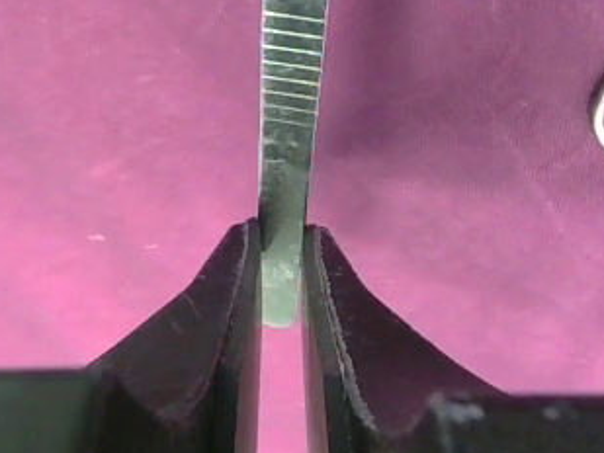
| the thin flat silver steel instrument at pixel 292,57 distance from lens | 11.0 centimetres |
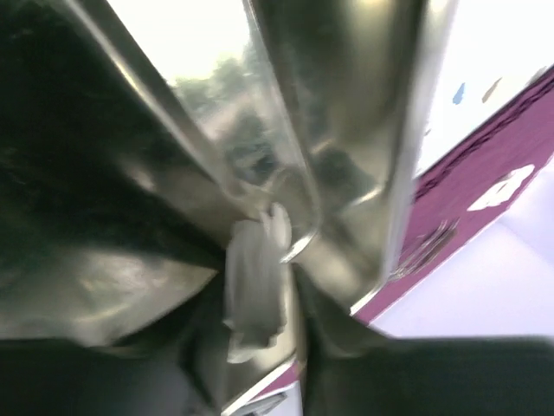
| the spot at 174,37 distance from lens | 6.8 centimetres |
